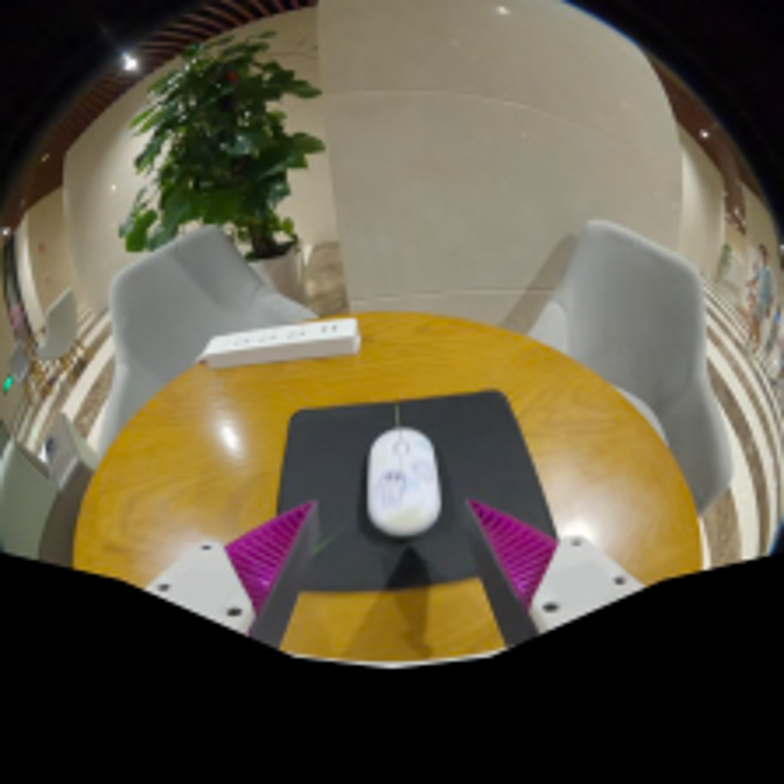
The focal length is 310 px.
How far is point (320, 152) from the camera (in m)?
1.177
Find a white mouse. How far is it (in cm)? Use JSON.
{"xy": [404, 495], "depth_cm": 23.3}
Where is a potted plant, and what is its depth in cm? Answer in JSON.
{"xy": [201, 173], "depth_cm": 87.2}
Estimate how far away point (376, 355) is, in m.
0.403
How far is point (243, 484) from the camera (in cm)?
27.6
